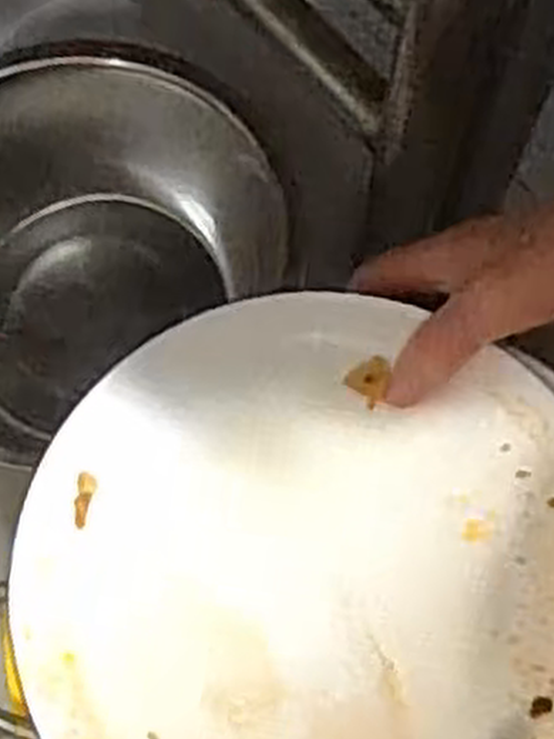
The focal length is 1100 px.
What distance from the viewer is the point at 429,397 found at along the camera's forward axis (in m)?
0.464

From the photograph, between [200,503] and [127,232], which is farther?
[127,232]

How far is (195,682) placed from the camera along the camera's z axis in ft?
1.402

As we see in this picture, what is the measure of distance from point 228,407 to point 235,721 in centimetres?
12.8

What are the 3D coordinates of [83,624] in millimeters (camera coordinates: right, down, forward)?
(-77, 101, 424)

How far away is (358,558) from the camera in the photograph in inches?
17.92

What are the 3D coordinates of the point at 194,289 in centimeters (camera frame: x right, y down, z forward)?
(-5.6, -5.2, 73.8)

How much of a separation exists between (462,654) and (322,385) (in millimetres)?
124

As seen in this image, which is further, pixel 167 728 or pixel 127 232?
pixel 127 232

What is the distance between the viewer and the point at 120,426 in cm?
45.4

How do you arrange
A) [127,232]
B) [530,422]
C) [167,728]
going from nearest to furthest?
[167,728] < [530,422] < [127,232]

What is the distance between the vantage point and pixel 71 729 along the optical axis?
40.9 centimetres

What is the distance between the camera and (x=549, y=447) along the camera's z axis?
18.07 inches

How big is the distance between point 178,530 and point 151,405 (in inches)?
2.11

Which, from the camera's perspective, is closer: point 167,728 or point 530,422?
point 167,728

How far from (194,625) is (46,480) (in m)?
0.084

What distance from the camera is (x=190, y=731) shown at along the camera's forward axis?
0.419 m

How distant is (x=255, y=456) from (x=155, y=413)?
4.6 centimetres

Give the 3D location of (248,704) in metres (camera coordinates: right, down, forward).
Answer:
(-0.011, 0.133, 0.427)

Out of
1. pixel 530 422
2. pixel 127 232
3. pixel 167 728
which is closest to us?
pixel 167 728

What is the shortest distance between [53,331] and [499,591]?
1.236 feet

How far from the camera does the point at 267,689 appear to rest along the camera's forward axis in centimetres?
43.0

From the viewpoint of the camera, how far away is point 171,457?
45.7 cm
